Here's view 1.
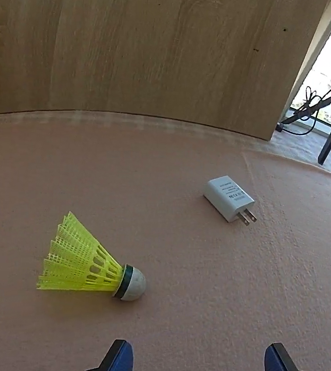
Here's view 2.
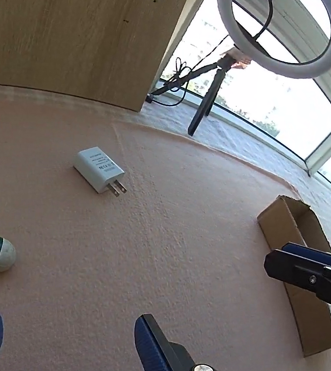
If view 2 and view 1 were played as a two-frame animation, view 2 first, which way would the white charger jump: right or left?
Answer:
right
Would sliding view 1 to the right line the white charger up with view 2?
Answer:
no
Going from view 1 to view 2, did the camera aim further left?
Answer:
no
